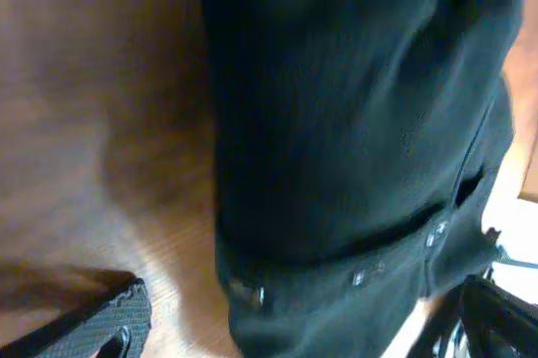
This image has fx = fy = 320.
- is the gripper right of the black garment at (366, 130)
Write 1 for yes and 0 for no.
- 0
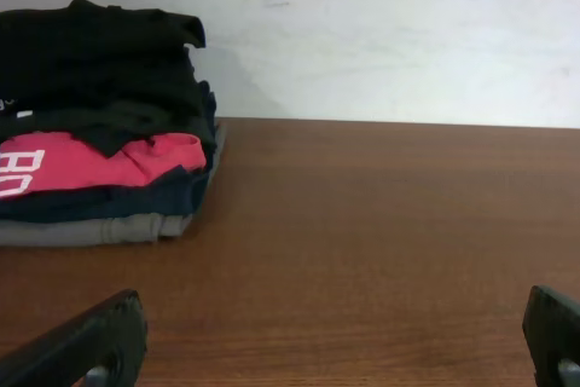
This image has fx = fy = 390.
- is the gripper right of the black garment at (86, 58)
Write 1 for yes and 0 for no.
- 1
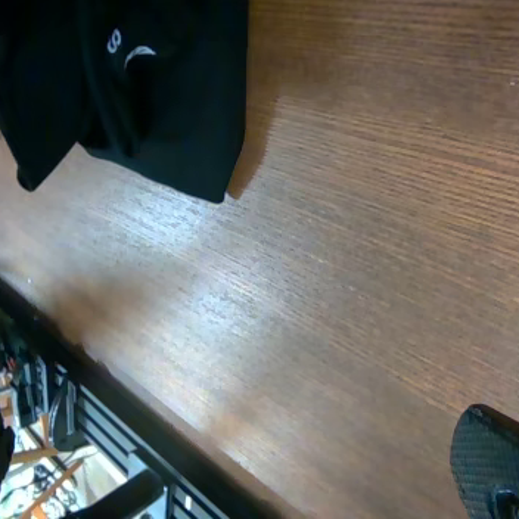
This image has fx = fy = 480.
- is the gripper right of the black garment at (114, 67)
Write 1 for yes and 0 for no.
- 1
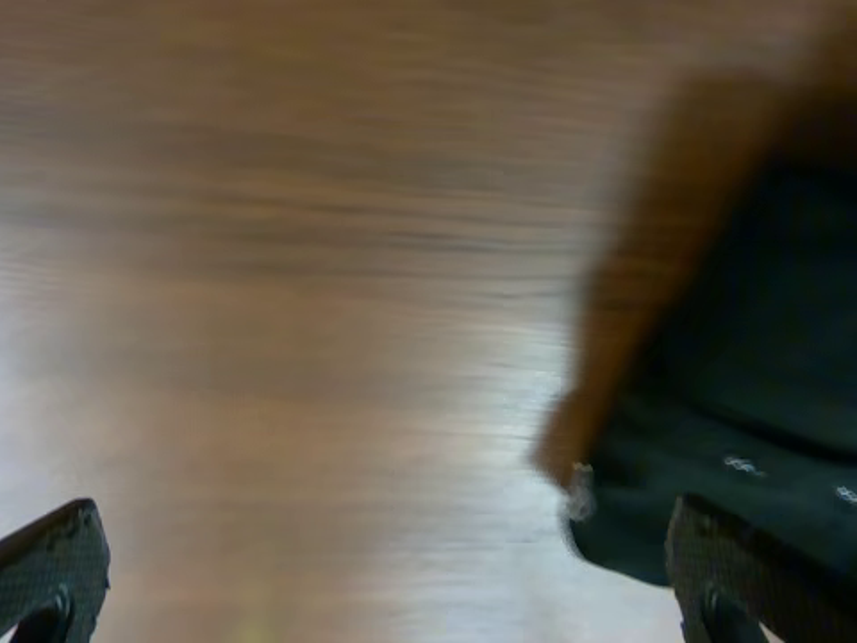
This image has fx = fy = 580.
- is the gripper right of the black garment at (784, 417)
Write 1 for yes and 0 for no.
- 0
